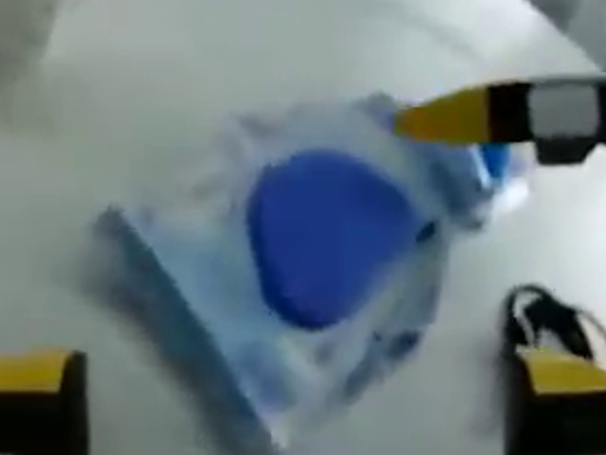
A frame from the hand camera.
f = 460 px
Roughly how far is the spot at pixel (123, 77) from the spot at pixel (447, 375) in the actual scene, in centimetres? From the spot at pixel (123, 77) to the spot at pixel (447, 375) it is 22.0 centimeters.
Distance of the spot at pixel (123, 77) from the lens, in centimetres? The estimated depth of the spot at pixel (123, 77) from the camera is 20.8 centimeters.
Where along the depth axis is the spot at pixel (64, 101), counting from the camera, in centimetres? In this image, the depth of the spot at pixel (64, 101) is roughly 18.3 centimeters.
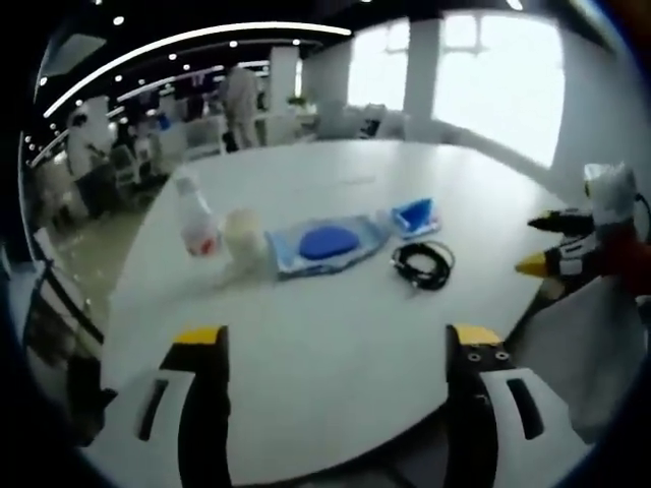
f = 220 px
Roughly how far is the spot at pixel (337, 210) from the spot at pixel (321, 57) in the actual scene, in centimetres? From the spot at pixel (337, 210) to the spot at pixel (321, 57) it is 563.4 centimeters.
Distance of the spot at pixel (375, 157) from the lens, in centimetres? The estimated depth of the spot at pixel (375, 157) from the camera is 91.1 centimeters.
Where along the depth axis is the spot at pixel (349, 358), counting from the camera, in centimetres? In this image, the depth of the spot at pixel (349, 358) is roughly 22.5 centimeters.
